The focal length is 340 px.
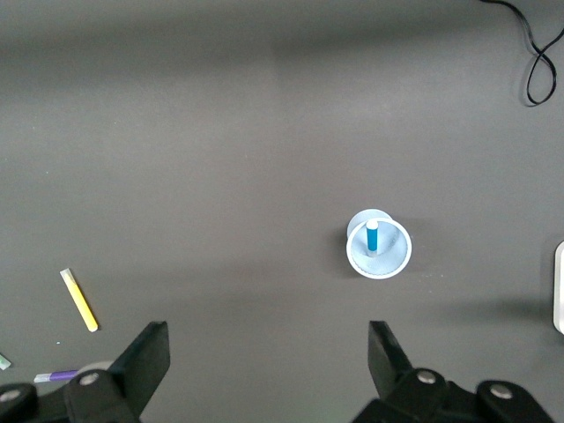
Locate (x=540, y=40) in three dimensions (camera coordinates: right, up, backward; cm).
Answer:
(37.9, 25.5, -50.0)

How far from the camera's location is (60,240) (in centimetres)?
63.7

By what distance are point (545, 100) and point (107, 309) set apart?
83.0 cm

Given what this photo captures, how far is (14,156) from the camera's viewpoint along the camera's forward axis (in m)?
0.618

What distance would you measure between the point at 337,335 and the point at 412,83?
0.444 m

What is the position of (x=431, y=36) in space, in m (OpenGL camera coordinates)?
(0.224, 0.269, -0.515)

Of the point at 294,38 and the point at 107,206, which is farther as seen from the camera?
the point at 107,206

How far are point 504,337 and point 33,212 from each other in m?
0.880

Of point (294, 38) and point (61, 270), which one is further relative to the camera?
point (61, 270)

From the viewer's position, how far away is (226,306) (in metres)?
0.627

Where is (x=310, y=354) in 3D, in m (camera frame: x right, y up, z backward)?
(0.048, -0.262, -0.627)

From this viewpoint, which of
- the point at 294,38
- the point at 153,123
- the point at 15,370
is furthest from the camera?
the point at 15,370

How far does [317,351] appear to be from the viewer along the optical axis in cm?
62.4

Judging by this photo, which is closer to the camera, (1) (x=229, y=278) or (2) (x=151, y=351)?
(2) (x=151, y=351)

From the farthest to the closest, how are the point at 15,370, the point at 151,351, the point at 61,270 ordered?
the point at 15,370 > the point at 61,270 > the point at 151,351

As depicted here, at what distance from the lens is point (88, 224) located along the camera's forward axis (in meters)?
0.626

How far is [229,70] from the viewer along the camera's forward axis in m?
0.554

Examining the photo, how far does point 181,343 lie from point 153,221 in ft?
0.789

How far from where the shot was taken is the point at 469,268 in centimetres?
56.9

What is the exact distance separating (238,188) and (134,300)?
0.298m

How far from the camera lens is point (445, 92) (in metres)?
0.526

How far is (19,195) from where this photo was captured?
63.0 centimetres

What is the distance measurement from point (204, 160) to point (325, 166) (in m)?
0.205
